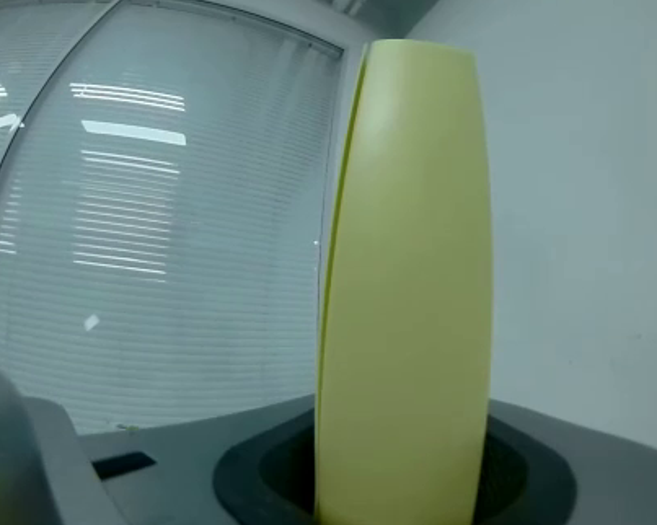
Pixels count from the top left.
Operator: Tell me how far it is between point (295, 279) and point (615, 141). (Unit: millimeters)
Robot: 887 millimeters
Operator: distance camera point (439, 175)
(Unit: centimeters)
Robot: 6.9 centimeters
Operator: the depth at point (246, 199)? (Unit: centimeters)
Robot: 79.0 centimeters
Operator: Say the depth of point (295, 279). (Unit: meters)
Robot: 0.793 meters
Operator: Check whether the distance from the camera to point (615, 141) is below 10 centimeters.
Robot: No
